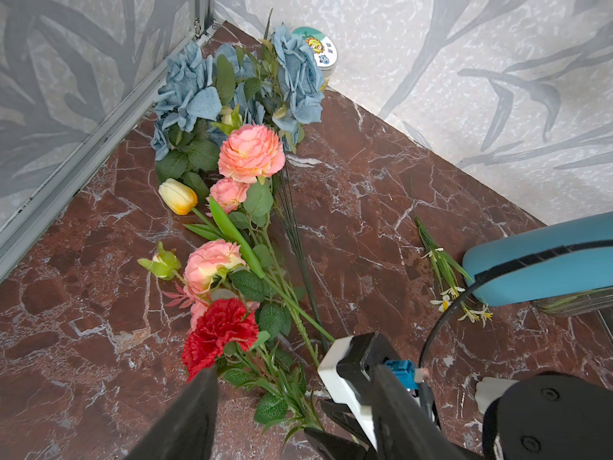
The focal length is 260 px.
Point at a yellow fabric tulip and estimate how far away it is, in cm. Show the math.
Position in the image: (179, 195)
Opposite edges: (164, 182), (191, 209)
Apparent span = sqrt((191 - 164)**2 + (209 - 182)**2) = 38 px
Physical span ~ 4.3 cm
Distance = focal length * physical span / apparent span = 260 * 4.3 / 38 = 29.4 cm
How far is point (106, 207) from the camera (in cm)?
31.2
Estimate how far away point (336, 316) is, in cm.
36.3
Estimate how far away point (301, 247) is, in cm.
37.9
